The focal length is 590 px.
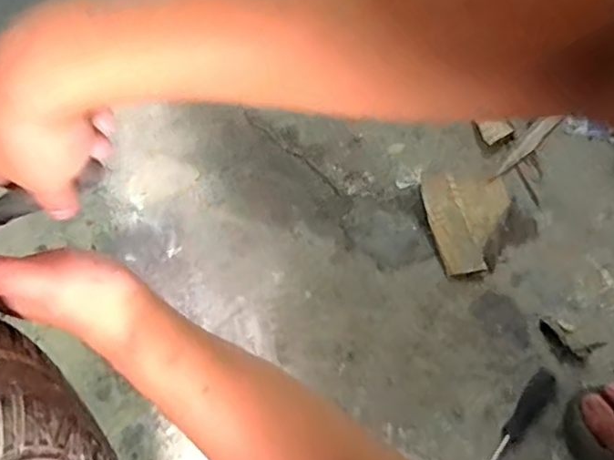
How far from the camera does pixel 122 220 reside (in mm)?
796

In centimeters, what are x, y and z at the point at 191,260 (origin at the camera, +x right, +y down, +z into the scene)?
(-14.9, 3.7, 77.0)

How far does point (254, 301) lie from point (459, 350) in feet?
0.826

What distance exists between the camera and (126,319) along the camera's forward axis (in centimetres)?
36.9

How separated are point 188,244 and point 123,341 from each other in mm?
407

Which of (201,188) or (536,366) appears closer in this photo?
(536,366)

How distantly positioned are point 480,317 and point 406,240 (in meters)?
0.127

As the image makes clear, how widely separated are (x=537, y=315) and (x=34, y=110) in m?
0.634

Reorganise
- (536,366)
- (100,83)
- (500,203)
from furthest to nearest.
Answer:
(500,203) > (536,366) > (100,83)

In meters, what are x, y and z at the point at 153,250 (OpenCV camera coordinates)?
(-0.201, 0.024, 0.776)

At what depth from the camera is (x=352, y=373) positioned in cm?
71.0

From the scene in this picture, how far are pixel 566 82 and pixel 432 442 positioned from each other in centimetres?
53.7

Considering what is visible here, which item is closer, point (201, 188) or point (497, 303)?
point (497, 303)

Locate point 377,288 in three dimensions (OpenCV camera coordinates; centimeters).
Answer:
(8.7, 6.9, 75.6)

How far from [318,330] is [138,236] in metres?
0.266

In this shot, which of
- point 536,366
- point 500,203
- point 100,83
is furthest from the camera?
point 500,203

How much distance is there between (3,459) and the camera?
0.989 ft

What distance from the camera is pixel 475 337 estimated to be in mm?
733

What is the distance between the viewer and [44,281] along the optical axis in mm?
339

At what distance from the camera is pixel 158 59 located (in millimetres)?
230

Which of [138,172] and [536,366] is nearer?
[536,366]

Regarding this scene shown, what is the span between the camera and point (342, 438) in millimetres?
384

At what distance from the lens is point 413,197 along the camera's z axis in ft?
2.621
